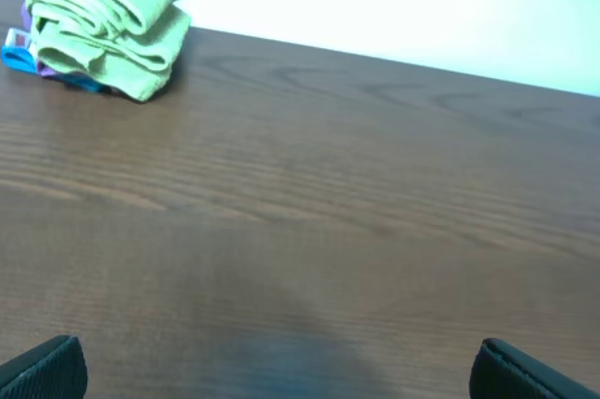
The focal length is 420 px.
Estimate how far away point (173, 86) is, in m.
0.447
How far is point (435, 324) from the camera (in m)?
0.284
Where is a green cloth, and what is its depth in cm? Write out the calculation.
Pixel: (111, 25)
Opposite edges: (33, 38), (184, 38)
Span in pixels = 184 - 33 = 151 px
Actual span: about 13.9 cm
Distance from the camera = focal length * actual span / span in pixels = 420 * 13.9 / 151 = 38.7 cm
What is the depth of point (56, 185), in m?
0.314
